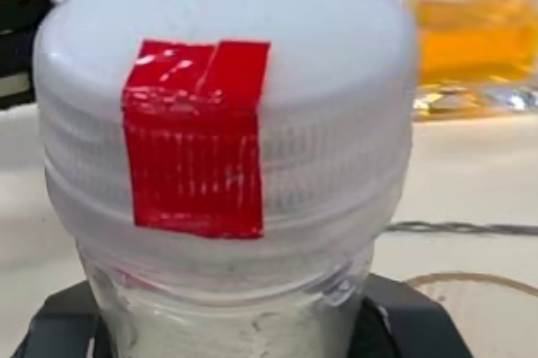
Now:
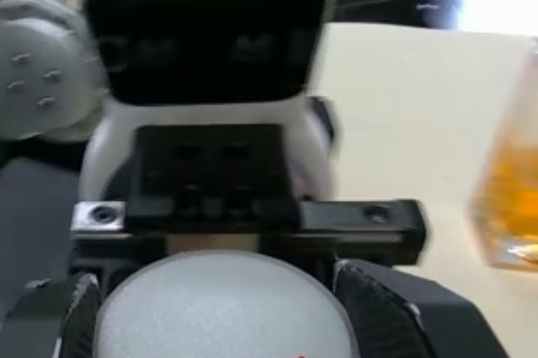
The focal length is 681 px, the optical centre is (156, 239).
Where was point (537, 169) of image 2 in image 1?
[419, 17]
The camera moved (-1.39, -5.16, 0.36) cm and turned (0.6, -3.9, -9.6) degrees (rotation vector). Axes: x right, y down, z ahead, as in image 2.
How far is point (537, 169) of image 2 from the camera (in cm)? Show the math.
Match in image 1: (419, 17)
Lens distortion: small
With the camera's turn undone = (419, 17) rotated by (-0.6, 3.9, 9.6) degrees = (507, 70)
Shift in y = 70 - 169 = -99 px
Pixels from centre = 70 - 239 = -169 px
Depth = (focal length * move down - pixels from centre * move ahead) / shift = (681 * (-5.16) - (-169) * 0.36) / (-99) = (-3513.96 - (-60.84)) / (-99) = -3453.12 / (-99) = 34.9 cm
